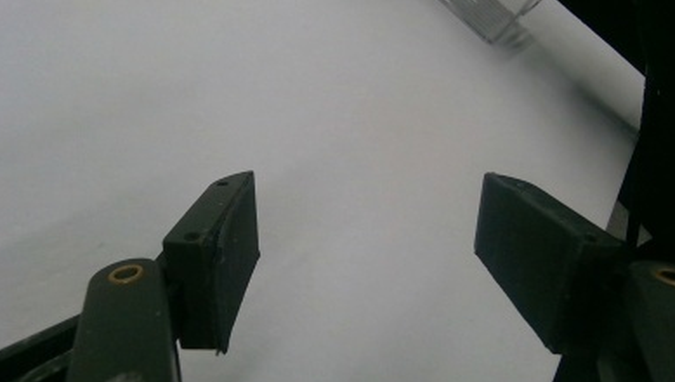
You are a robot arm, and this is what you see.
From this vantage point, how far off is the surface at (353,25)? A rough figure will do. 28 cm
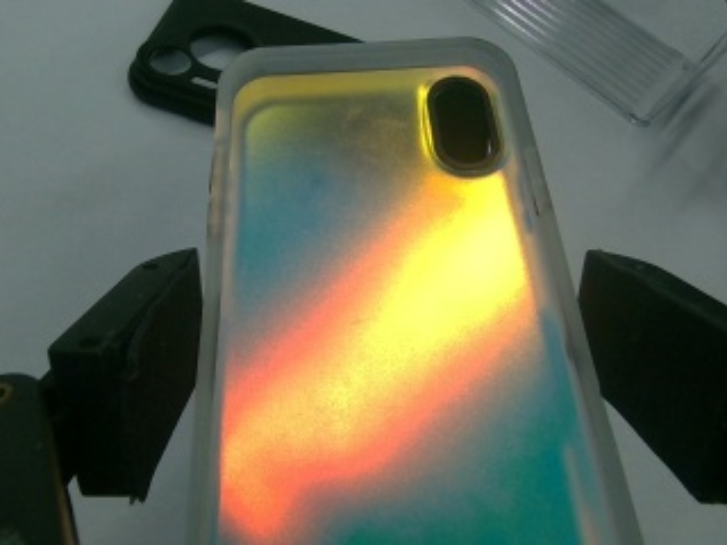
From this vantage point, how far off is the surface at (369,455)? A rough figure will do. 8 cm
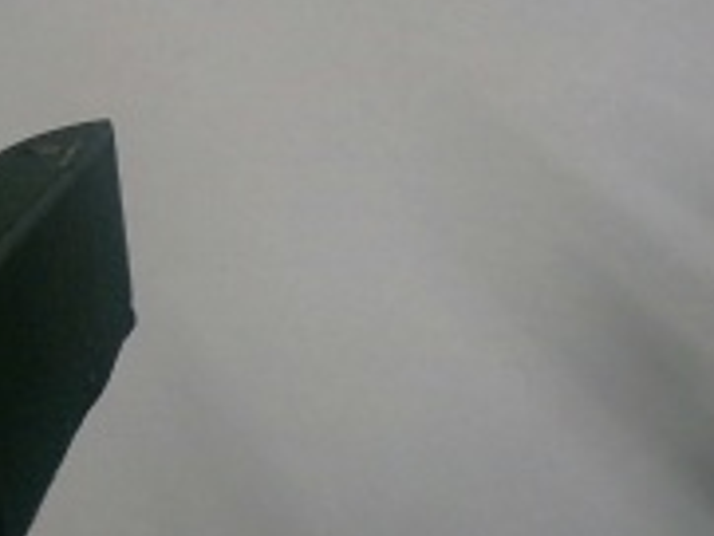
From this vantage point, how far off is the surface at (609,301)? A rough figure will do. 15 cm
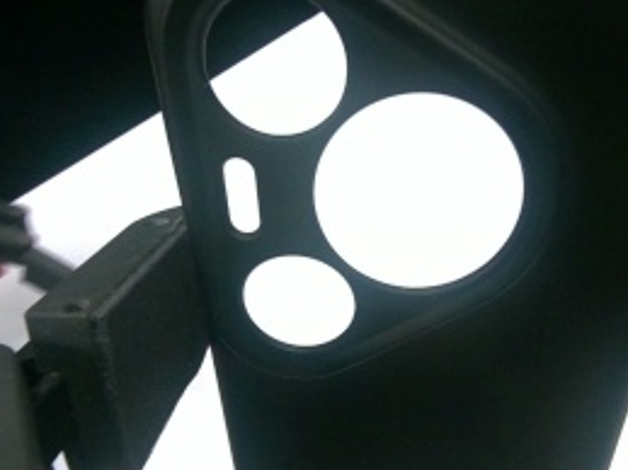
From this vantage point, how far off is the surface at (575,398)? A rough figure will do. 9 cm
